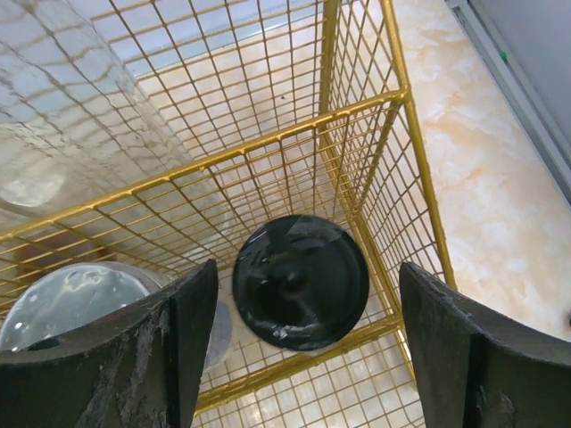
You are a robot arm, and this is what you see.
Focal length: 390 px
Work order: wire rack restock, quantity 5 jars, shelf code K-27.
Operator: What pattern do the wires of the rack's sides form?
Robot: A grid of rectangles
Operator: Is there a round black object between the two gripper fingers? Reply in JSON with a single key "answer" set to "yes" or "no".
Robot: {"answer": "yes"}
Operator: Camera-to-black-capped bottle at (302,281) range in millimeters? Answer in a sentence.
Robot: The black-capped bottle at (302,281) sits about 167mm away.
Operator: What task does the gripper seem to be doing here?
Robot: Picking up or placing a container
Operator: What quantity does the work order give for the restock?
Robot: The work order gives a quantity of 5 jars.
Operator: How far is the surface at (378,244) from me, looking through this camera in millimeters? Tell me briefly.
Robot: Somewhere near 299mm.
Operator: Tell me the distance between the camera and the surface at (469,163). In millimeters, please. Tell me briefly.
Robot: Close to 333mm.
